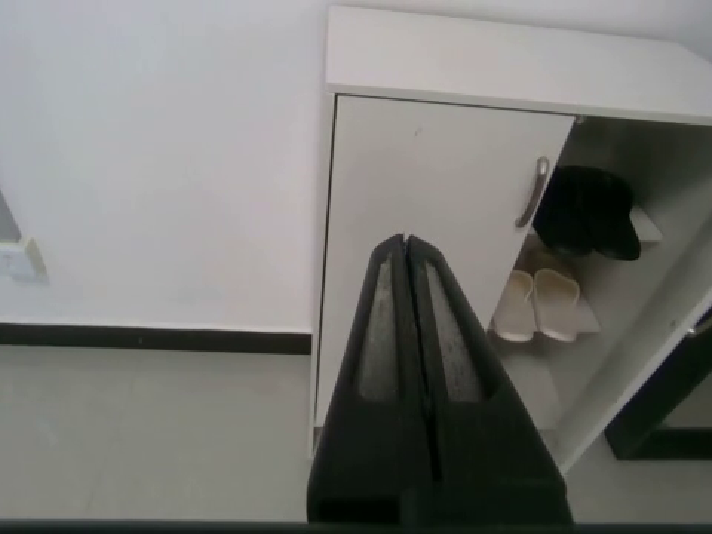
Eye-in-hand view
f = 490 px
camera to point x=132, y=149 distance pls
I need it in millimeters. 848 millimeters
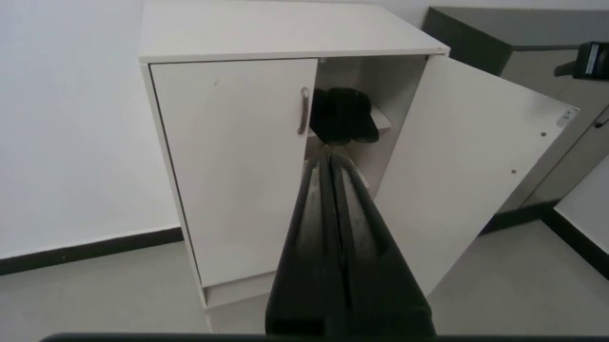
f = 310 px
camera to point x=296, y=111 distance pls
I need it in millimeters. 568 millimeters
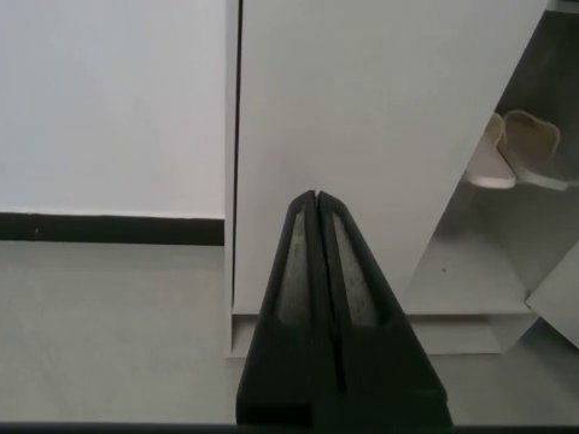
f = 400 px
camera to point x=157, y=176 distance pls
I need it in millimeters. 765 millimeters
